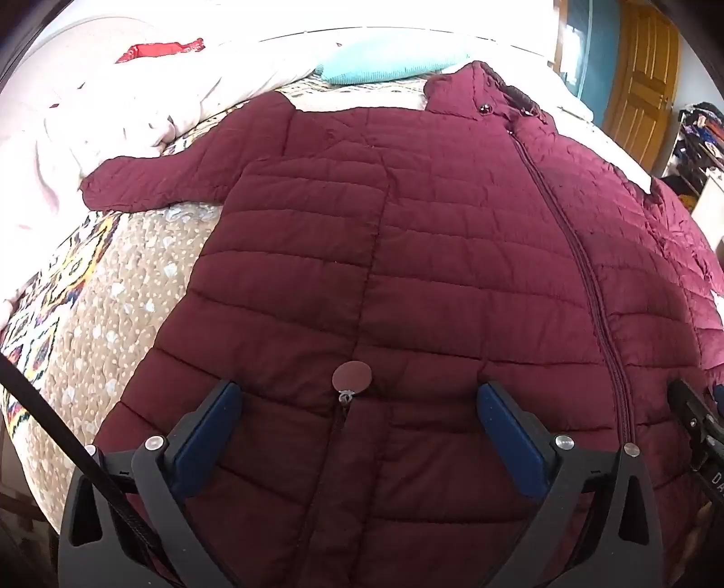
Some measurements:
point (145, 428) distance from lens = 8.8 centimeters
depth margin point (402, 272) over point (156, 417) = 4.9 centimeters
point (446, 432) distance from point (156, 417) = 12.9 centimeters
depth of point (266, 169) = 18.8 centimeters
